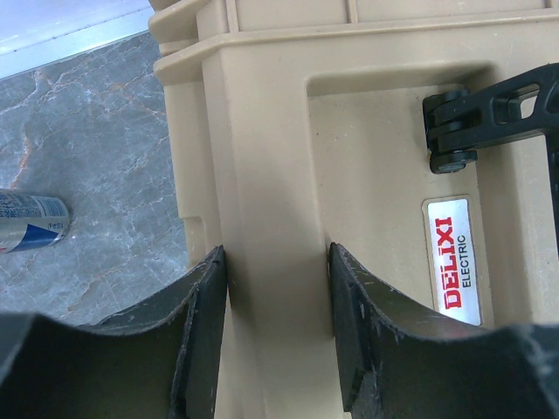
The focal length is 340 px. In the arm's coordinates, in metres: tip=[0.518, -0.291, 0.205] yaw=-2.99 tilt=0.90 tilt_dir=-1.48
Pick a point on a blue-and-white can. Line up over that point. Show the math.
Blue-and-white can: at (31, 223)
Going straight down, the gripper lands at: (280, 255)
Gap right in the image ≈ -0.192 m
Gap up in the image ≈ 0.014 m
Image right, in the arm's axes = (cos(yaw), sin(yaw)) = (cos(-2.99), sin(-2.99)) = (-0.989, -0.151)
Image up, in the arm's axes = (-sin(yaw), cos(yaw)) = (0.151, -0.989)
Move = gap right × image right + gap up × image up = -0.192 × (-0.989, -0.151) + 0.014 × (0.151, -0.989) = (0.192, 0.015) m
Target = tip + move = (0.518, -0.291) + (0.192, 0.015) = (0.710, -0.276) m
Length of the move = √(0.192² + 0.015²) = 0.193 m
Already lined up (within 0.02 m)? 0.193 ≥ 0.02, so no
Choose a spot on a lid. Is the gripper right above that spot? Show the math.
Lid: at (275, 175)
Going straight down, the gripper lands at: (280, 255)
Gap right in the image ≈ -0.002 m
Gap up in the image ≈ 0.033 m
Image right, in the arm's axes = (cos(yaw), sin(yaw)) = (cos(-2.99), sin(-2.99)) = (-0.989, -0.151)
Image up, in the arm's axes = (-sin(yaw), cos(yaw)) = (0.151, -0.989)
Move = gap right × image right + gap up × image up = -0.002 × (-0.989, -0.151) + 0.033 × (0.151, -0.989) = (0.007, -0.032) m
Target = tip + move = (0.518, -0.291) + (0.007, -0.032) = (0.525, -0.323) m
Length of the move = √(0.007² + (-0.032)²) = 0.033 m
Lined up (within 0.02 m)? 0.033 ≥ 0.02, so no
